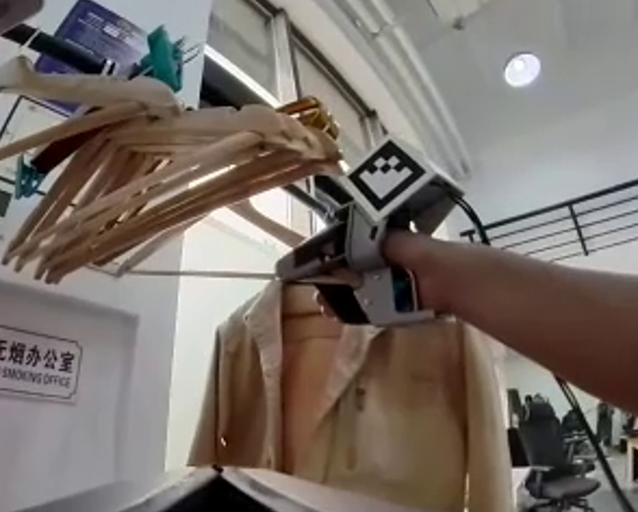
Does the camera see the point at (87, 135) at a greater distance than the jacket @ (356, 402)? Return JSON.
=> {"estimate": false}
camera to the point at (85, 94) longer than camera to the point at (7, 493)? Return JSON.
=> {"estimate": false}
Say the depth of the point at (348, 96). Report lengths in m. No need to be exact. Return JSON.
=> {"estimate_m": 3.71}
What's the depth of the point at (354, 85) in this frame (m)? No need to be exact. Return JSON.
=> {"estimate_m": 3.62}
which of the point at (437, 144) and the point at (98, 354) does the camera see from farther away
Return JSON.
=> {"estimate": "point at (437, 144)"}
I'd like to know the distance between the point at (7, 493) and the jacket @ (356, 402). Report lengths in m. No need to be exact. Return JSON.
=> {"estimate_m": 0.58}
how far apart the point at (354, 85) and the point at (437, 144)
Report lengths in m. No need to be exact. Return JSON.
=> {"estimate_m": 1.41}
